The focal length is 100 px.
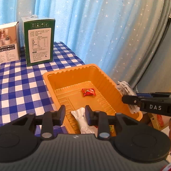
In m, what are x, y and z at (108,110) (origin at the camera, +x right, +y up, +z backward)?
(0.079, -0.086, -0.325)

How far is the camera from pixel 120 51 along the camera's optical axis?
0.966 meters

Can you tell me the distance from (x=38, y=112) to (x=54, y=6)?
61.4 centimetres

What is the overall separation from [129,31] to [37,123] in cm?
102.7

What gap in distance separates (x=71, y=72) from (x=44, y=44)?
0.175m

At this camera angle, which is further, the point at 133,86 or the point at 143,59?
the point at 133,86

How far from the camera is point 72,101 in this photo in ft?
1.044

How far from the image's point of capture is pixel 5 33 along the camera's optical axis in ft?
0.894

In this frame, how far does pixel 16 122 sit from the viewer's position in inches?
2.62

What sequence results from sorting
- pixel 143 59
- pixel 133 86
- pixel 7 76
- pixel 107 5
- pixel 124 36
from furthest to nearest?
pixel 133 86 → pixel 143 59 → pixel 124 36 → pixel 107 5 → pixel 7 76

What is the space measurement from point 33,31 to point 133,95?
379 millimetres

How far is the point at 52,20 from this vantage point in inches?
11.90

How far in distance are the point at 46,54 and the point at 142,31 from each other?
3.124 feet

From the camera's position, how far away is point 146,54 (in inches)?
36.40

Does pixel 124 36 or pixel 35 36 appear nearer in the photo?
pixel 35 36

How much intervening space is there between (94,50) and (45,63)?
52.3 cm

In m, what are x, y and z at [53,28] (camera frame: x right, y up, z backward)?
(-0.123, 0.230, -0.330)

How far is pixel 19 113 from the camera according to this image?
233 millimetres

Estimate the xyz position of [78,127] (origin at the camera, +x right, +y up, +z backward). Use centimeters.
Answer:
(-1.8, -11.8, -25.9)

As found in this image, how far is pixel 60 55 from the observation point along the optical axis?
1.619 feet

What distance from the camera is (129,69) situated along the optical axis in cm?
107.7

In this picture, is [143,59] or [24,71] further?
[143,59]

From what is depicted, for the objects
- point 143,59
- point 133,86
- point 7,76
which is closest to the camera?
point 7,76
